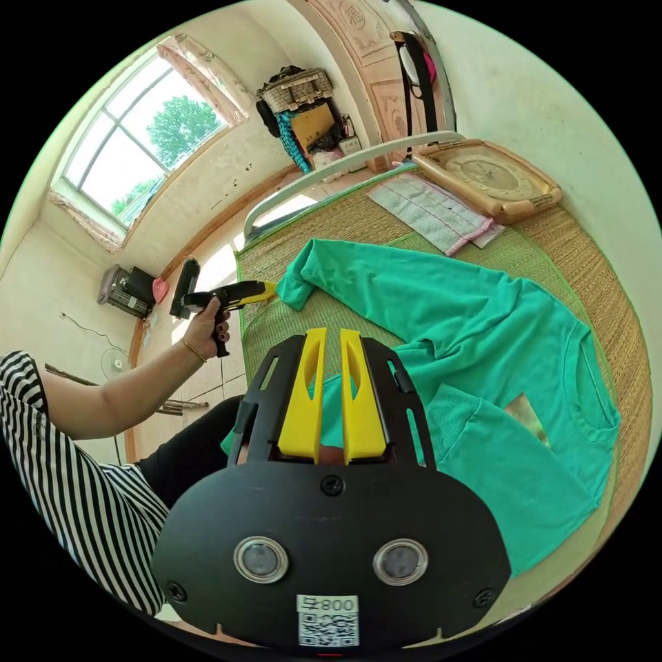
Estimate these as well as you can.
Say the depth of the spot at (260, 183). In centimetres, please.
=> 175.2 centimetres
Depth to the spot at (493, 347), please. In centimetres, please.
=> 20.8 centimetres
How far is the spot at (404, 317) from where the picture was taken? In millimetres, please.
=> 279 millimetres
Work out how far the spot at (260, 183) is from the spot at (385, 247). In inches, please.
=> 92.7 inches
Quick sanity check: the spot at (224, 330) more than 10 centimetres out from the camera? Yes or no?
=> Yes
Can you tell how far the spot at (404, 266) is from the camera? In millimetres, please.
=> 309 millimetres
